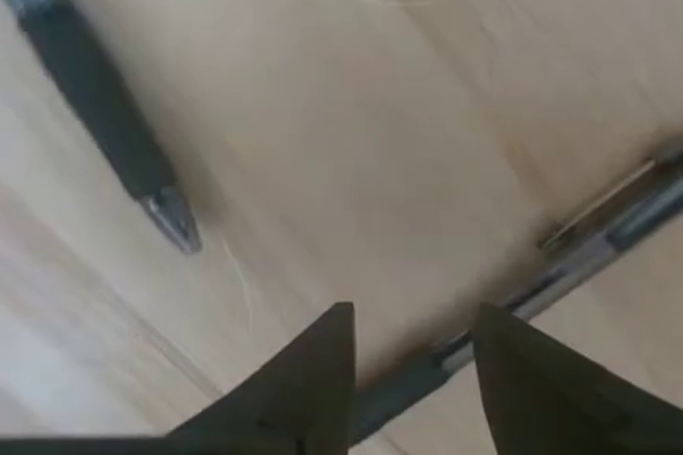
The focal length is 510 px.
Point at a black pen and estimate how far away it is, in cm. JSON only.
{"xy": [84, 75], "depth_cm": 10.5}
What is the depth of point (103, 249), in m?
0.125
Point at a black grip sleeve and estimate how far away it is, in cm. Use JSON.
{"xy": [67, 45], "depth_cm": 10.3}
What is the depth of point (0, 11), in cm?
10.4
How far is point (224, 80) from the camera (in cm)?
10.8
